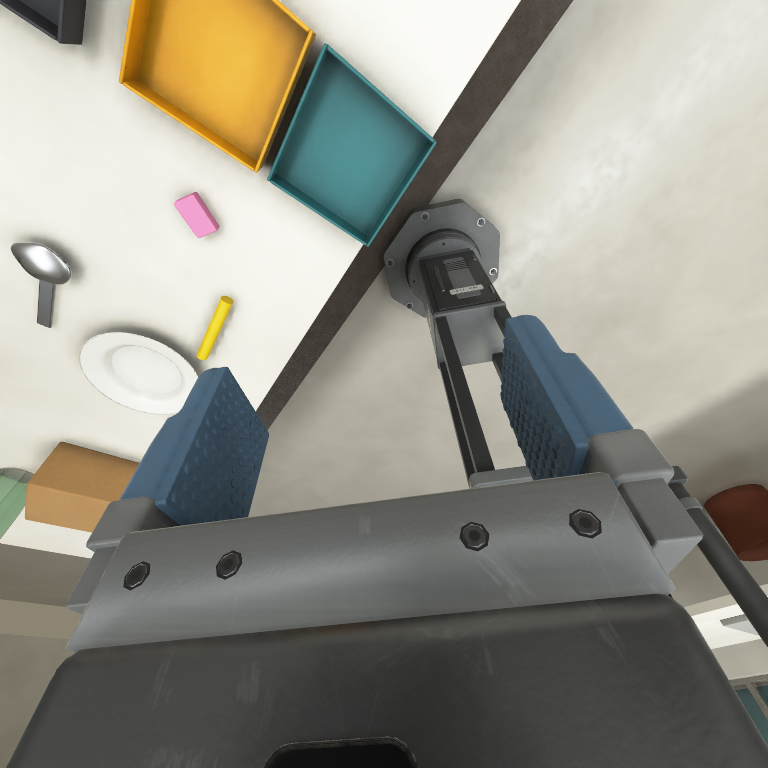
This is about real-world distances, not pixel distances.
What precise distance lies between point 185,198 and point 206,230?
34mm

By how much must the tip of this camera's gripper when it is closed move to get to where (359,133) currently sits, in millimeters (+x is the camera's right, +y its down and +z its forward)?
(-20, -246, 218)

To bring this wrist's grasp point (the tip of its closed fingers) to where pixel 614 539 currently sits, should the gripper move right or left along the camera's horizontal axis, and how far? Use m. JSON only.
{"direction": "right", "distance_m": 0.040}

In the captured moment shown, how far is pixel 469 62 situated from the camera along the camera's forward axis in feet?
1.051

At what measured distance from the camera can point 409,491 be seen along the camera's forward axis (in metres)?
2.205

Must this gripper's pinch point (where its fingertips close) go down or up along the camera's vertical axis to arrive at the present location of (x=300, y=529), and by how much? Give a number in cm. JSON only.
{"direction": "down", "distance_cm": 2.7}

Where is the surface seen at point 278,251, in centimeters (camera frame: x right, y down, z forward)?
(-12.7, -16.0, 42.8)

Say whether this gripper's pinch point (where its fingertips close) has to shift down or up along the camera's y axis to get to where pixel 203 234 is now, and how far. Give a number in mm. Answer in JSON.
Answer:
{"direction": "up", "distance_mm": 167}

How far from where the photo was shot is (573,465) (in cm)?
8.1

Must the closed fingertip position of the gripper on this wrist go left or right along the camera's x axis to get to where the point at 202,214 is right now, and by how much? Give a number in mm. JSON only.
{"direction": "left", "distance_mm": 192}

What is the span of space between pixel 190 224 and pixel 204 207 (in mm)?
25

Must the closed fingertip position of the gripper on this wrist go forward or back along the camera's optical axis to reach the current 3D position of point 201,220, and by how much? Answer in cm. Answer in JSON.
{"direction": "forward", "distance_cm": 25.6}

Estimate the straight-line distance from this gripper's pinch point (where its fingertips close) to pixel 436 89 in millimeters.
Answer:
345

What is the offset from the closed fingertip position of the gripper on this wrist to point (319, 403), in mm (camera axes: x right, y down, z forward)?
(-296, 91, 1519)

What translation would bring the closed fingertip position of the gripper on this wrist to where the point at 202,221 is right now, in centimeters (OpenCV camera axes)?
(-19.5, -17.8, 25.7)

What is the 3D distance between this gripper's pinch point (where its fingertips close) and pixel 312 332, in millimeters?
1292

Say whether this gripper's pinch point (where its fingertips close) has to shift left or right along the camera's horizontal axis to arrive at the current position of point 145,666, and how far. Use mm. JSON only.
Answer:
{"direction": "left", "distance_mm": 31}

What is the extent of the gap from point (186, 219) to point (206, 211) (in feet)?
0.077

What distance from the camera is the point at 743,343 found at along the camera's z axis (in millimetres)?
1516

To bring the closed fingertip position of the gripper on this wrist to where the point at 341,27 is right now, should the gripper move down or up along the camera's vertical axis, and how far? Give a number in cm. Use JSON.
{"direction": "up", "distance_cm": 30.3}
